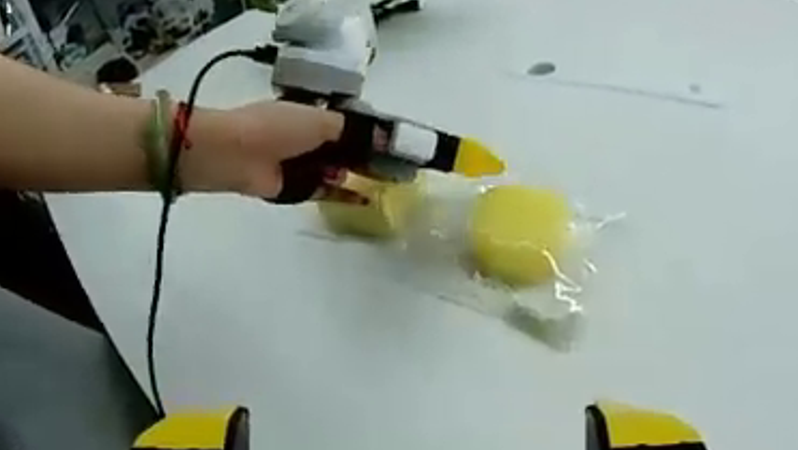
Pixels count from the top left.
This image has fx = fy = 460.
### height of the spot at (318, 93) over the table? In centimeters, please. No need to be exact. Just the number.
16

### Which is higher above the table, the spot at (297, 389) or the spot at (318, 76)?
spot at (318, 76)

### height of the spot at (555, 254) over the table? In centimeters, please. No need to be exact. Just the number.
3

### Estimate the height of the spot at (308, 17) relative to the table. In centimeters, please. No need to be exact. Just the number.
21

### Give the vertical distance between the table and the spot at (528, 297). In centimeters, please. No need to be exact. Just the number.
0

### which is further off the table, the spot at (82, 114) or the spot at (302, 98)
spot at (82, 114)

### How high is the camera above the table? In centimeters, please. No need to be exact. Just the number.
26

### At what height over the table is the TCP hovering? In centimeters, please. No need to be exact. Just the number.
14

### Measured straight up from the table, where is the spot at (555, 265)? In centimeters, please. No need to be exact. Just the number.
3

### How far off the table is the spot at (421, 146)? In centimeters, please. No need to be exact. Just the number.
10

